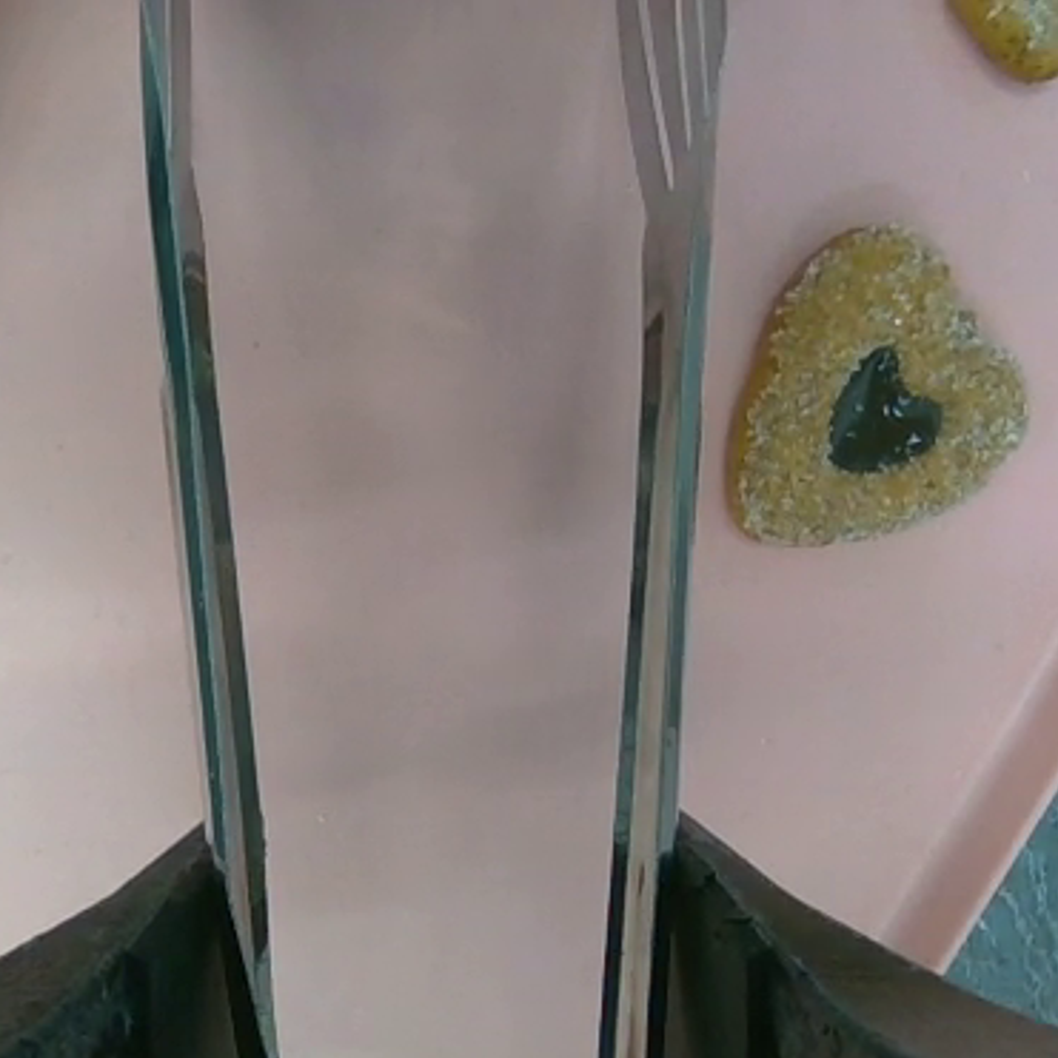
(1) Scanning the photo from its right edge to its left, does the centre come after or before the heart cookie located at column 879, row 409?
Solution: after
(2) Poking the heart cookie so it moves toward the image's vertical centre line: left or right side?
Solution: right
